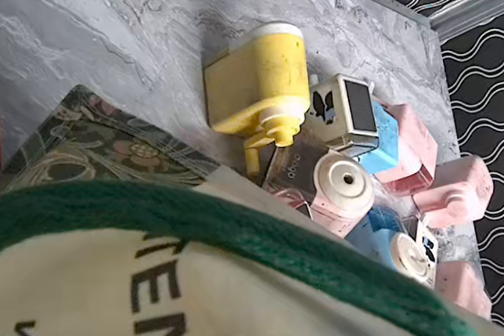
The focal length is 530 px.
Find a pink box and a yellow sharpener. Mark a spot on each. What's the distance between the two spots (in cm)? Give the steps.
Pink box: pixel (455, 202), depth ≈ 63.5 cm
Yellow sharpener: pixel (257, 88), depth ≈ 40.7 cm
Offset in the image plane ≈ 24.0 cm
Depth offset = 63.5 - 40.7 = 22.8 cm
Distance = √(offset in the image plane² + depth offset²) = √(24.0² + 22.8²) = 33.1 cm
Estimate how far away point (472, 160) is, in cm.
65.5
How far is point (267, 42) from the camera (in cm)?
40.5
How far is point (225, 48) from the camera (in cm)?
43.7
